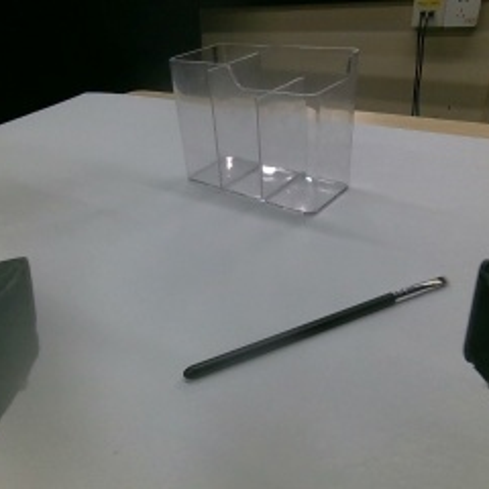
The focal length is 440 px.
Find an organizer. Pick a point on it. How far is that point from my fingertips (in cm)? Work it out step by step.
Where the fingertips would meet: at (244, 269), depth ≈ 11.2 cm
Organizer: at (265, 96), depth ≈ 28.6 cm
Ahead = object depth − fingertip depth = 28.6 − 11.2 = 17.4 cm
Right of the fingertips ≈ 2.8 cm
Down from the fingertips ≈ -10.1 cm
Straight-line distance = √(ahead² + right² + down²) = √(17.4² + 2.8² + (-10.1)²) = 20.3 cm
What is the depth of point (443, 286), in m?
0.24
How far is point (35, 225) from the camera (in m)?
0.35
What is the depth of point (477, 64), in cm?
127.3
